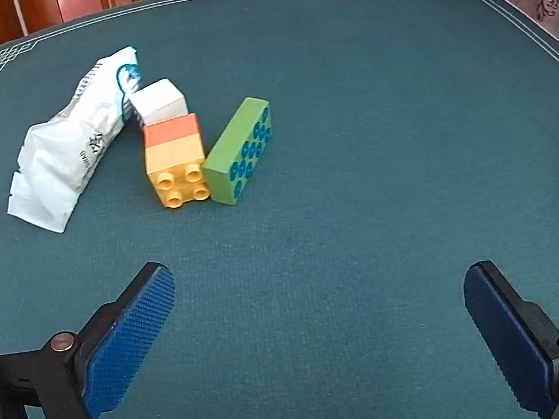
> If I tell a helper to swap the white packet at pixel (72,140) with the green brick at pixel (237,151), in which direction would they carry the green brick at pixel (237,151) across the image, right or left?
left
> With a horizontal ruler's zero at the left edge of the photo, which has the smaller reading, the white packet at pixel (72,140) or the green brick at pixel (237,151)?
the white packet
